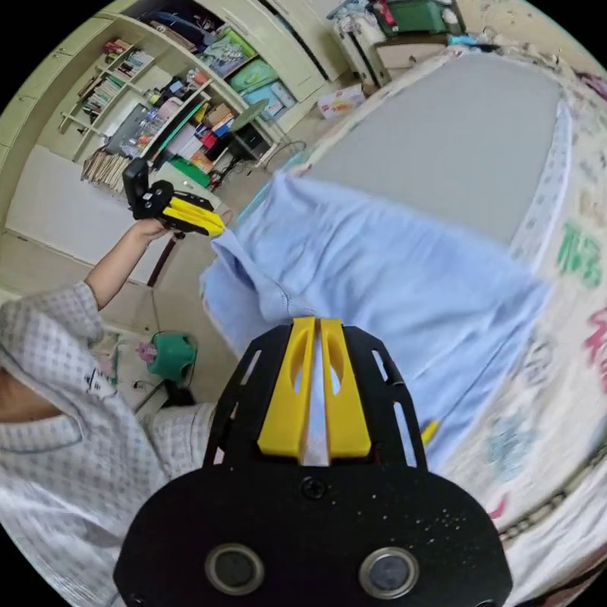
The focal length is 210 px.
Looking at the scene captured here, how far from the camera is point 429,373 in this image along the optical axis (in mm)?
273

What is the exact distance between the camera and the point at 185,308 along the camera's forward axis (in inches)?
84.62

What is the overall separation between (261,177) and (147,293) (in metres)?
2.432

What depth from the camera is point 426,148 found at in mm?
397

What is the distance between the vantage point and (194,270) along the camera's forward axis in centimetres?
230.4

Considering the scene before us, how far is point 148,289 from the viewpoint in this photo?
9.644 ft

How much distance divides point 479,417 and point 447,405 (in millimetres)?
62

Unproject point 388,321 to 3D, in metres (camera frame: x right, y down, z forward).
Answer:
(0.124, 0.025, 0.295)

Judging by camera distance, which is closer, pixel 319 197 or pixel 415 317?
pixel 415 317

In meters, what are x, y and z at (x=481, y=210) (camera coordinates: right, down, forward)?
(0.323, -0.182, 0.291)

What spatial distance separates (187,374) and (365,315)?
6.365 ft

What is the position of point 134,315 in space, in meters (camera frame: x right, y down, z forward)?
(-2.361, 0.111, 2.475)

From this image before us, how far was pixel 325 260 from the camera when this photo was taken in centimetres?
40.0

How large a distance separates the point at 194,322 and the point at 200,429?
175.2cm

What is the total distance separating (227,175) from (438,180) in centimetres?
306.5

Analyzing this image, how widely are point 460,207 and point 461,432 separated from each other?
391mm

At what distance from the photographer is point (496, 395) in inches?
8.56

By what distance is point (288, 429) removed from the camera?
6.1cm

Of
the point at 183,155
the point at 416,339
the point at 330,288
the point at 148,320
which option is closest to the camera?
the point at 416,339

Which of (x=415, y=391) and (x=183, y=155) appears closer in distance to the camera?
(x=415, y=391)

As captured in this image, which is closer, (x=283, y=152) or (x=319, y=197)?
(x=319, y=197)

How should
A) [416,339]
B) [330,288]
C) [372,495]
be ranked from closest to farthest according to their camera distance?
[372,495] → [416,339] → [330,288]

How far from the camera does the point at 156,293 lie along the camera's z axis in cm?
285.2
